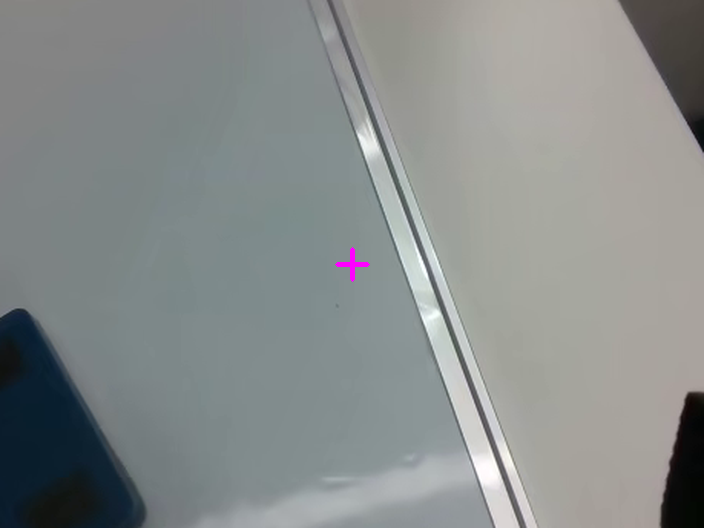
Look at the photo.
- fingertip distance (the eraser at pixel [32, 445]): 30 centimetres.
